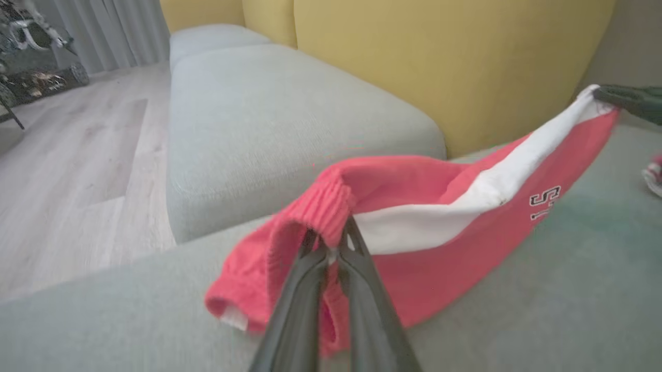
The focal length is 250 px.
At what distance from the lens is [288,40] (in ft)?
4.307

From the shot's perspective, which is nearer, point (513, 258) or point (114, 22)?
point (513, 258)

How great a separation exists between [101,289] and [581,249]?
0.436 meters

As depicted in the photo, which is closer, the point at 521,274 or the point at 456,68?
the point at 521,274

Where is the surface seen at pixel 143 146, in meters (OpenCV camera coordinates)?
(-0.920, -0.249, 1.213)

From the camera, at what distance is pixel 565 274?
0.197 meters

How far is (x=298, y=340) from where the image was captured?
5.7cm

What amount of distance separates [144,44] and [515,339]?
3.692 m

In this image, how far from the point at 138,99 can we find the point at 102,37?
1469 mm

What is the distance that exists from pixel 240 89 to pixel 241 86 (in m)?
0.024

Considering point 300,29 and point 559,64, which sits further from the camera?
point 300,29

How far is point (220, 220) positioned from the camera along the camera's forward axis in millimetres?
386

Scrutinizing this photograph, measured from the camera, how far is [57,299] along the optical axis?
220 millimetres

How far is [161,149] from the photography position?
1181mm

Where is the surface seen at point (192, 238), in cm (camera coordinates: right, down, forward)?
(-21.9, 6.6, 39.5)

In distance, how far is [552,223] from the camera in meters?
0.241

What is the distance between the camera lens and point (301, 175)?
0.420 meters
